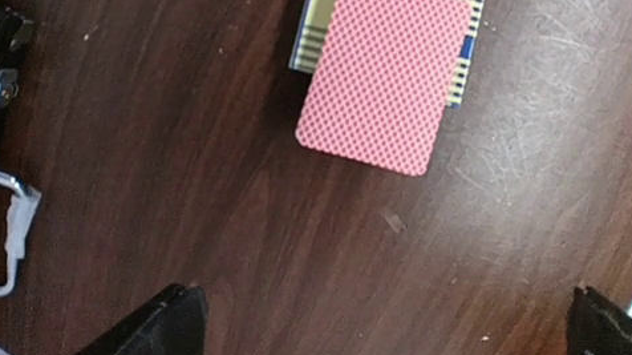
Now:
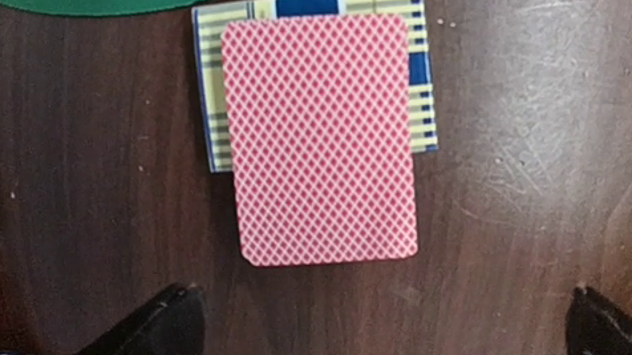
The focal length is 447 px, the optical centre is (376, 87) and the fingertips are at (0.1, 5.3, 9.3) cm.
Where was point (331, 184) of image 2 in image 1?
[383, 101]
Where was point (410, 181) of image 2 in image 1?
[438, 118]
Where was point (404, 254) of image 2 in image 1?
[414, 172]
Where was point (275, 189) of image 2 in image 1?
[342, 91]
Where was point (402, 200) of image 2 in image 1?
[428, 130]
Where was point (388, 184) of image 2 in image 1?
[422, 115]
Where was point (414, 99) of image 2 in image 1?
[456, 67]
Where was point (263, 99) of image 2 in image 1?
[358, 24]
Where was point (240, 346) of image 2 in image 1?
[239, 225]
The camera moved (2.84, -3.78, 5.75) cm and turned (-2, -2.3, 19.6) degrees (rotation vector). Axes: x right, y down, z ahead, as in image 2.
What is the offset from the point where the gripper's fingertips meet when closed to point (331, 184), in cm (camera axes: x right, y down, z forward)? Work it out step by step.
In image 1: (383, 101)
Lens distortion: small
Without the rotation = (383, 101) rotated by (2, 2.3, -19.6) degrees = (402, 79)
Disparity in y = 79 - 184 = -105 px
Pixels from centre = 79 - 87 = -8 px
Depth = (focal length * move down - pixels from centre * move ahead) / disparity = (447 * (-3.78) - (-8) * 5.75) / (-105) = (-1689.66 - (-46)) / (-105) = -1643.66 / (-105) = 15.7 cm
Right of the camera = (x - centre x) * depth / focal length = (331 - 376) * 15.7 / 447 = -1.6 cm
Down from the camera = (y - centre y) * depth / focal length = (184 - 87) * 15.7 / 447 = 3.4 cm
From the fingertips = (right, down, depth) - fingertips = (-1.6, 3.4, 15.7) - (0.1, 5.3, 9.3) = (-1.7, -1.9, 6.4) cm
Between the fingers? no
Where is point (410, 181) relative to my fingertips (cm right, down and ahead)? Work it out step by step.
In image 1: (438, 118)
Lens distortion: small
Without the rotation = (438, 118) rotated by (2, 2.3, -19.6) degrees = (460, 77)
Disparity in y = 77 - 181 = -104 px
Pixels from centre = 77 - 87 = -10 px
Depth = (focal length * move down - pixels from centre * move ahead) / disparity = (447 * (-3.78) - (-10) * 5.75) / (-104) = (-1689.66 - (-57.5)) / (-104) = -1632.16 / (-104) = 15.7 cm
Right of the camera = (x - centre x) * depth / focal length = (410 - 376) * 15.7 / 447 = 1.2 cm
Down from the camera = (y - centre y) * depth / focal length = (181 - 87) * 15.7 / 447 = 3.3 cm
From the fingertips = (right, down, depth) - fingertips = (1.2, 3.3, 15.7) - (0.1, 5.3, 9.3) = (1.1, -2.0, 6.4) cm
Between the fingers? no
